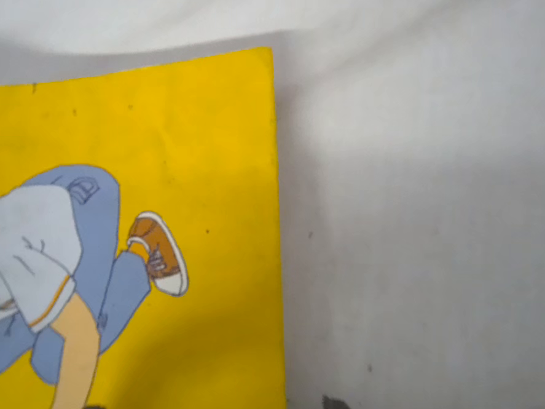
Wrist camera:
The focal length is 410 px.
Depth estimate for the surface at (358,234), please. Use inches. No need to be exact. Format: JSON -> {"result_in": 4}
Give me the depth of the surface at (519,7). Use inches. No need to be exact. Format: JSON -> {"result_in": 5}
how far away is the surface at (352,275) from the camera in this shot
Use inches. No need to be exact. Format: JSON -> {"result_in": 4}
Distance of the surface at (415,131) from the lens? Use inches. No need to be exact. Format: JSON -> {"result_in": 5}
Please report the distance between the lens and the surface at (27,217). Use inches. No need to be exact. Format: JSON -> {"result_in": 4}
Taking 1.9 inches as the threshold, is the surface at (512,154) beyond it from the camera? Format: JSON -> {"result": true}
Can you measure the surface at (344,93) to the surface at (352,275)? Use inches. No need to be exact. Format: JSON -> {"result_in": 2}
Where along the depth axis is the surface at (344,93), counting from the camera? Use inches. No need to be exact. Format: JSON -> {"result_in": 5}
